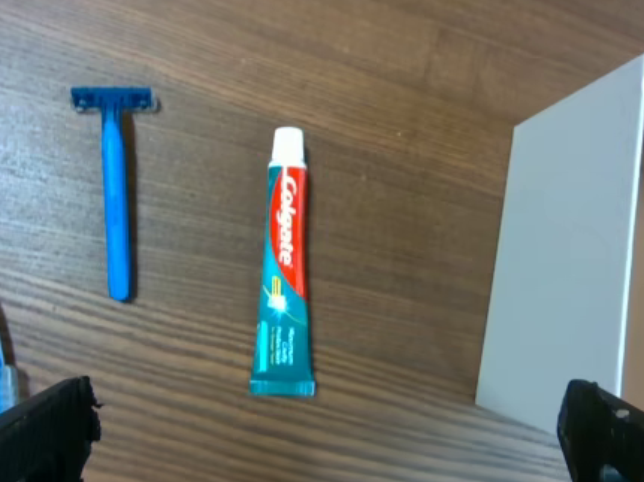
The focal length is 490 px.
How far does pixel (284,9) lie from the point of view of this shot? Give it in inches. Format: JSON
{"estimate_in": 11.6}

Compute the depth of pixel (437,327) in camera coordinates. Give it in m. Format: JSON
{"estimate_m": 0.292}

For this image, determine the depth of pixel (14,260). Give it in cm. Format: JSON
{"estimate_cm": 24.5}

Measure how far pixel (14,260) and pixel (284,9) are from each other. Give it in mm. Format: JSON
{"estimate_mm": 207}

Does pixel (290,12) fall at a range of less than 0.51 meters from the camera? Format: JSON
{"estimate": true}

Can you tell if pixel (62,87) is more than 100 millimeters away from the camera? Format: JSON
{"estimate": true}

